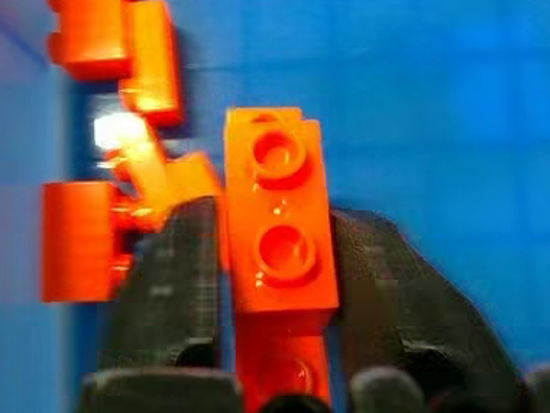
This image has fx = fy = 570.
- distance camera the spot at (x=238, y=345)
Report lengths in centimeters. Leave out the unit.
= 11
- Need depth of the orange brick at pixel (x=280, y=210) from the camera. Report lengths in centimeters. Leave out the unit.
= 10
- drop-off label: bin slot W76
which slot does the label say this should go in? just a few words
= slot W76
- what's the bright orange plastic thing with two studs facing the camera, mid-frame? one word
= brick
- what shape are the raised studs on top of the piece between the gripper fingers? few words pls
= round, hollow rings
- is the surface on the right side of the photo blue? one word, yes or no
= Yes
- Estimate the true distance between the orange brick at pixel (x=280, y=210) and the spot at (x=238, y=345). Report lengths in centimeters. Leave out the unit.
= 3
